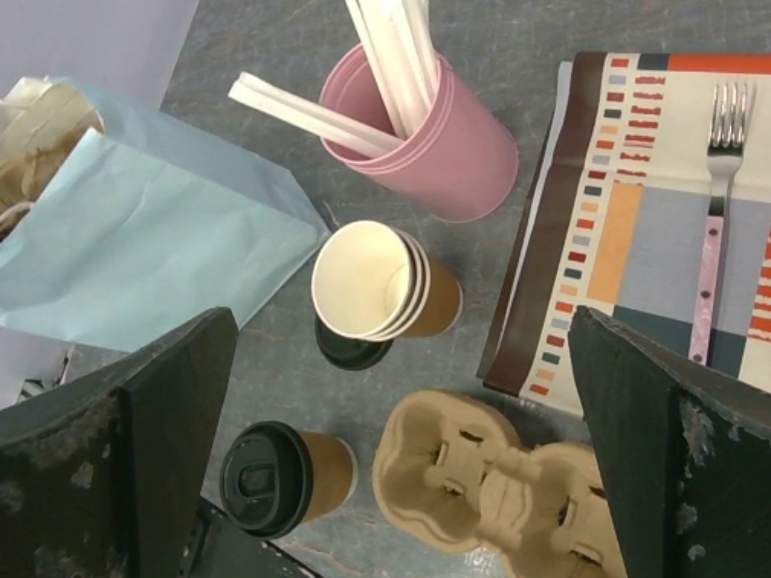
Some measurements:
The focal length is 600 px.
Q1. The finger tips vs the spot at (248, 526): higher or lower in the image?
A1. Higher.

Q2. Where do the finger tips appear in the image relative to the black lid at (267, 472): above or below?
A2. Above.

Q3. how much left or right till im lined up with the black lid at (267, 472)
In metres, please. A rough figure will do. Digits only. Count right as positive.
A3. -0.11

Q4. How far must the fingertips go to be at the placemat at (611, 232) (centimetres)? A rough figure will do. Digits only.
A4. 37

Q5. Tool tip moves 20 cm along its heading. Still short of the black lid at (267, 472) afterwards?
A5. No.

